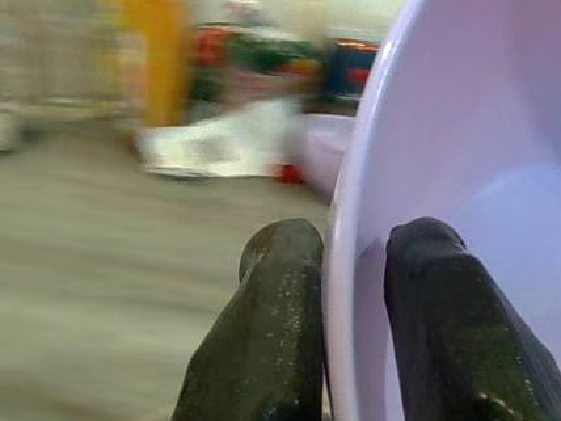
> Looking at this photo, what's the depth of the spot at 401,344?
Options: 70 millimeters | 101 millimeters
70 millimeters
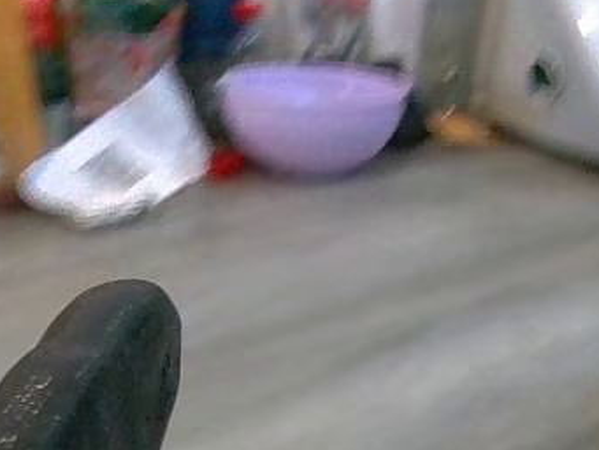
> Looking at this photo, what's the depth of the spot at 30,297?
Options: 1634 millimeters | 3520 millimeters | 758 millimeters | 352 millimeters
352 millimeters
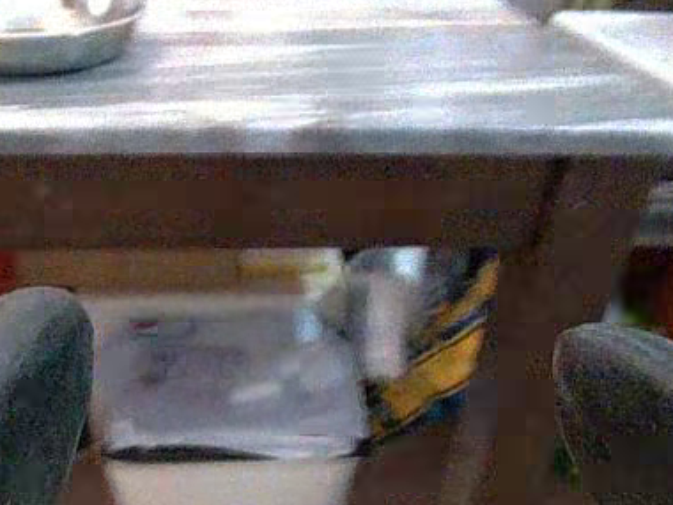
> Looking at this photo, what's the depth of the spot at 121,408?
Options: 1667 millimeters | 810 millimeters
810 millimeters
